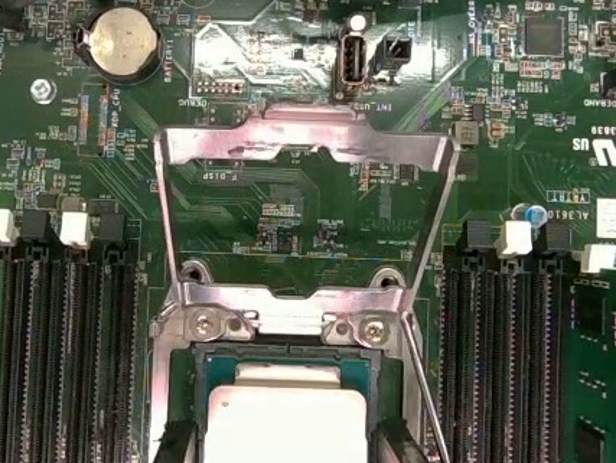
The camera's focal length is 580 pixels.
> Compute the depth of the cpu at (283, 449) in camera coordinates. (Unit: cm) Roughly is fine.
Roughly 15 cm.
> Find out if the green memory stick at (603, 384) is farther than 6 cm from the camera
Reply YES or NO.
YES.
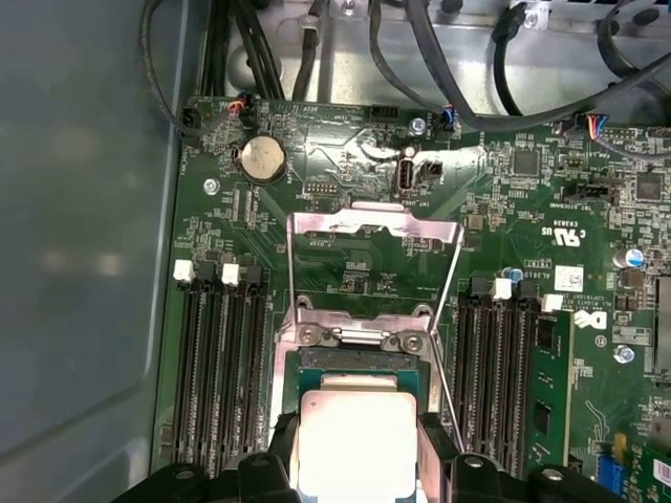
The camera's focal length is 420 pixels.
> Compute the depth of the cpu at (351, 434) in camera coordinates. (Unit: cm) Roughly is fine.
Roughly 15 cm.
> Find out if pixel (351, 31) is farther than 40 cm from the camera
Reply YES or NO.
NO.
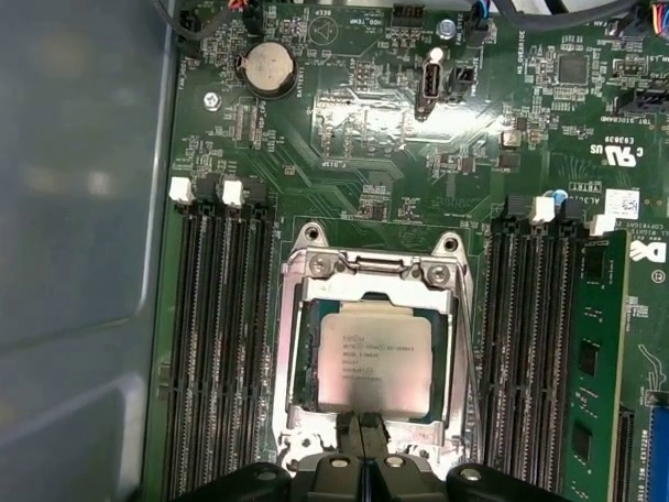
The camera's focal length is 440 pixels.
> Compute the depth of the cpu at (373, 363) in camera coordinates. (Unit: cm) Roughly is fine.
Roughly 17 cm.
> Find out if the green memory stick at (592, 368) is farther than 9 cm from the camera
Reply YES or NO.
YES.
